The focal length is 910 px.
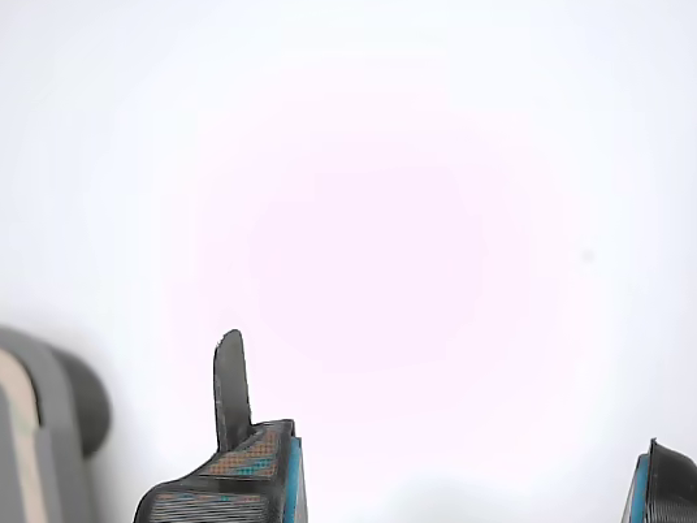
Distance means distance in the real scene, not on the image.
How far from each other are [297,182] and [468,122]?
7.5 cm

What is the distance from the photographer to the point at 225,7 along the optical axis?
38.9 cm

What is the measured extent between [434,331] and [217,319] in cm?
8.6

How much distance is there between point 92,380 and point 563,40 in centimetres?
24.6

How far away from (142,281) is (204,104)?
0.081 metres

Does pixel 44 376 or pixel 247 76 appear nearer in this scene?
pixel 44 376

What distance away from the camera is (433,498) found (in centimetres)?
33.0

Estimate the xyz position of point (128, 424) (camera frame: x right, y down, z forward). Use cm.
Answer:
(-8.9, 6.5, 34.6)

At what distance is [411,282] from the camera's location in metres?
0.351

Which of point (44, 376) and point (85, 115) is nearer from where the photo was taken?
point (44, 376)

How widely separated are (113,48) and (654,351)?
270 millimetres

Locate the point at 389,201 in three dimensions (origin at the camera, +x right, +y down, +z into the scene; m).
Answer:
(0.016, -0.024, 0.360)

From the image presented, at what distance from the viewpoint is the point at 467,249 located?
1.158 feet

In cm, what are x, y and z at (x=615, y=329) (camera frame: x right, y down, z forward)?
(10.5, 2.7, 34.0)

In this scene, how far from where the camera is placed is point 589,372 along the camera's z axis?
33.7 cm

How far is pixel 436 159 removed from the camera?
1.190 feet

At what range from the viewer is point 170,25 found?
0.388m

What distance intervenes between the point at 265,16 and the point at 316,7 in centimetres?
2.3

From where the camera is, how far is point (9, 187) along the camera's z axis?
37.6 cm

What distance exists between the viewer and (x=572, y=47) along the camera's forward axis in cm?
37.0
